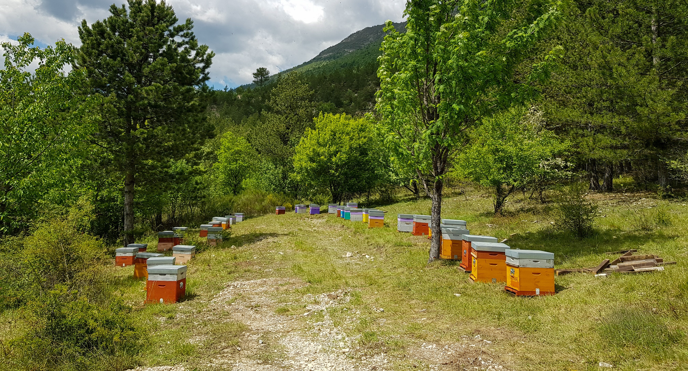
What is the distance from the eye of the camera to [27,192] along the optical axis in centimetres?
1086

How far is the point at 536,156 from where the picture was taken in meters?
15.5

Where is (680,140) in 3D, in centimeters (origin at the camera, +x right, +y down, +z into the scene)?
(1670, -222, 1627)

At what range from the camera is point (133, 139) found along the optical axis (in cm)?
1530

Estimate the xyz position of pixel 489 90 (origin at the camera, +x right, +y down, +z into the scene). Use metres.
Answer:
(4.53, -2.95, 10.22)

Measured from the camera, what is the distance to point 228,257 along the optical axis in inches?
531

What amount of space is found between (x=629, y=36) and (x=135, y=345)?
80.1 ft

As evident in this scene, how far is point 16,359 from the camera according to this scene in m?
5.02

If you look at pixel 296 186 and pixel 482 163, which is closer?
pixel 482 163

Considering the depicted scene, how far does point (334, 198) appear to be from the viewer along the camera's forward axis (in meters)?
32.7

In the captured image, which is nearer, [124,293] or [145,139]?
[124,293]

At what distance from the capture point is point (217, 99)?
17906mm

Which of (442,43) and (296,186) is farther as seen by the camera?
(296,186)

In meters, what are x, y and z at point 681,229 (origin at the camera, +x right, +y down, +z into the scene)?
(10.48, 1.36, 10.19)

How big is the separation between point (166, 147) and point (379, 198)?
23227mm

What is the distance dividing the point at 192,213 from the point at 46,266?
67.6ft

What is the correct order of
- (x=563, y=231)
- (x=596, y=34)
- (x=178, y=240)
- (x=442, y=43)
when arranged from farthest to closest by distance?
1. (x=596, y=34)
2. (x=178, y=240)
3. (x=563, y=231)
4. (x=442, y=43)

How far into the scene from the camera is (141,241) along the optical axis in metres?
19.2

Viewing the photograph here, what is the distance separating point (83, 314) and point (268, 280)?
5.46 meters

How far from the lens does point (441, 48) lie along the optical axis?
30.9ft

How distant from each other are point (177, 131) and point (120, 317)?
40.7 ft

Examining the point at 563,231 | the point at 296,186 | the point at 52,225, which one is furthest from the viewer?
the point at 296,186

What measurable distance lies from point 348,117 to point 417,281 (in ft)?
88.2
